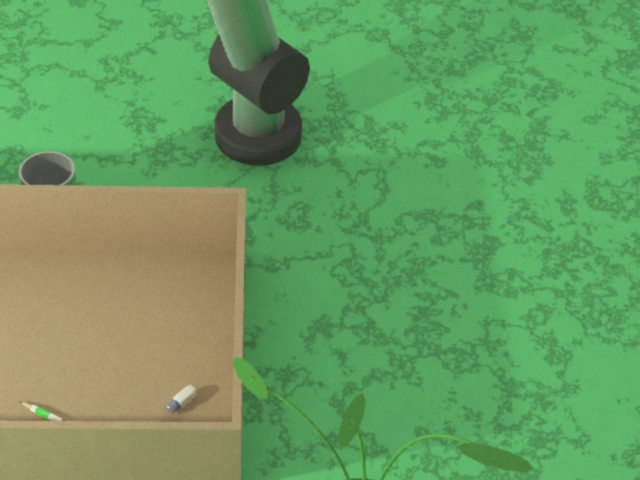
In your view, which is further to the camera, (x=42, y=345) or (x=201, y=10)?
(x=201, y=10)

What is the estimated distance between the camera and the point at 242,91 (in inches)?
80.42

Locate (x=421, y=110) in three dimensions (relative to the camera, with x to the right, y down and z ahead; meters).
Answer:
(0.159, -0.203, 2.228)

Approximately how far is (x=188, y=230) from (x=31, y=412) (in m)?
0.340

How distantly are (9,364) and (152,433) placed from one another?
0.294 meters

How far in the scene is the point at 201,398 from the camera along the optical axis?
182.2 cm

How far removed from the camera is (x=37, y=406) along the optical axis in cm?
180.3

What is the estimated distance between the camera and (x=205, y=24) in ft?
7.727

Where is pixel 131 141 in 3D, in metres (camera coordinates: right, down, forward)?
(-0.286, -0.149, 2.153)

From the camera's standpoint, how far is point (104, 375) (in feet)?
6.040

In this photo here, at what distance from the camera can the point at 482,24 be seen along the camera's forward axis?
7.826 ft

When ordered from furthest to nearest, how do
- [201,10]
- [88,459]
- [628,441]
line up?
[201,10] > [628,441] > [88,459]

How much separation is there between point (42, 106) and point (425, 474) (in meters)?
0.869

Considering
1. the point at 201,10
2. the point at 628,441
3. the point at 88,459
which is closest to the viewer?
the point at 88,459

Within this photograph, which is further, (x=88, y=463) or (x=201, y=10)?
(x=201, y=10)

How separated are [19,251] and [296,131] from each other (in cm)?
44.9

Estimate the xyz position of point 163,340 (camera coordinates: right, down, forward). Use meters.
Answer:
(-0.208, 0.133, 1.885)

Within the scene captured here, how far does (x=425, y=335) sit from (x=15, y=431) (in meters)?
0.571

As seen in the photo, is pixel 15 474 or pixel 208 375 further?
pixel 208 375

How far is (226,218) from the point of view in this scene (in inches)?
76.77

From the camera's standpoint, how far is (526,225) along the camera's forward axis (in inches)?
81.25

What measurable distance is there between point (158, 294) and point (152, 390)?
164 millimetres

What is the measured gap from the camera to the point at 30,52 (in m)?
2.287
